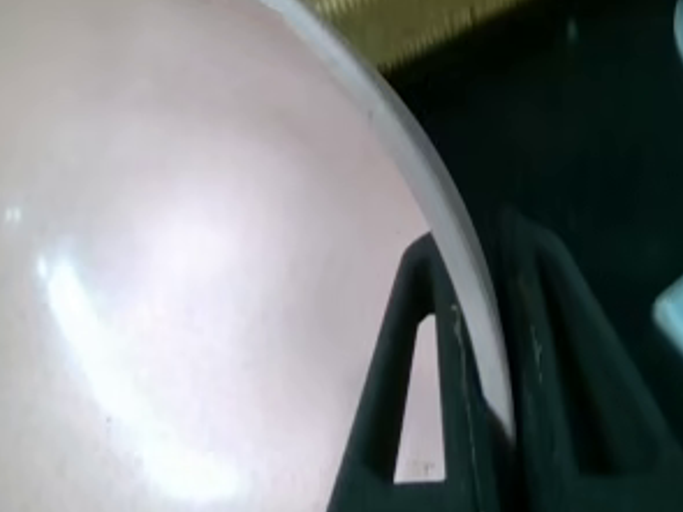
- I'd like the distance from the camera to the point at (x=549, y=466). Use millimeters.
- approximately 77 millimeters
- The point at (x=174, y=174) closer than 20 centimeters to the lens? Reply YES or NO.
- YES
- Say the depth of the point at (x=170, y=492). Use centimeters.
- approximately 16.5 centimeters
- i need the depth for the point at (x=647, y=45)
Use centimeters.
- approximately 29.8 centimeters
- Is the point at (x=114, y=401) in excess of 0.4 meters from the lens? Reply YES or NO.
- NO
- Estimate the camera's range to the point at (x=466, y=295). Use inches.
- approximately 3.8 inches
